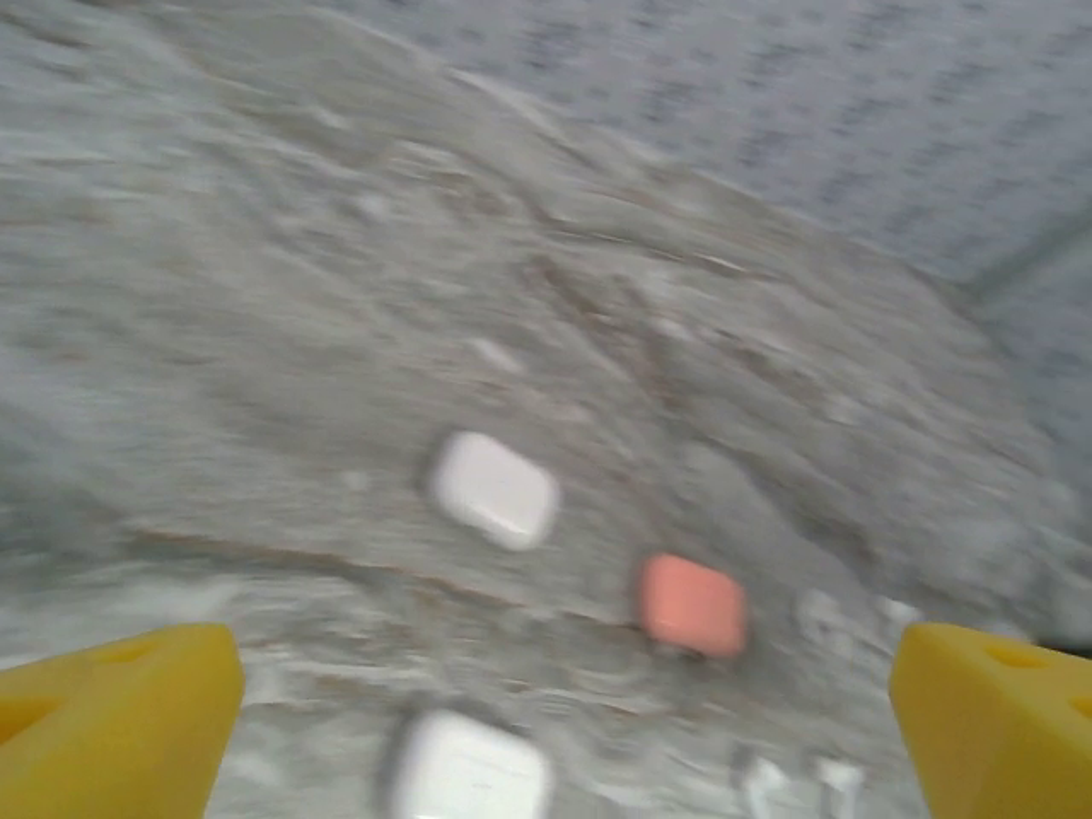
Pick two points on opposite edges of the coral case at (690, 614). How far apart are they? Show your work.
Actual size ≈ 4.4 cm
Edge pixels: (682, 646), (704, 566)
Size in pixels = √((704 - 682)² + (646 - 566)²) = 83 px
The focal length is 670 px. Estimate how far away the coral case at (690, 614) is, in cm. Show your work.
Depth = focal length · actual size / size in pixels = 670 · 4.4 / 83 = 35.5 cm
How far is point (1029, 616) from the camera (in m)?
0.533
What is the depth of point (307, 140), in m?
0.381
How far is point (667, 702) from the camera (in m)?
0.325
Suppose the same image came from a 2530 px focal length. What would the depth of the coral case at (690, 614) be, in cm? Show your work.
Depth = focal length · actual size / size in pixels = 2530 · 4.4 / 83 = 134.1 cm
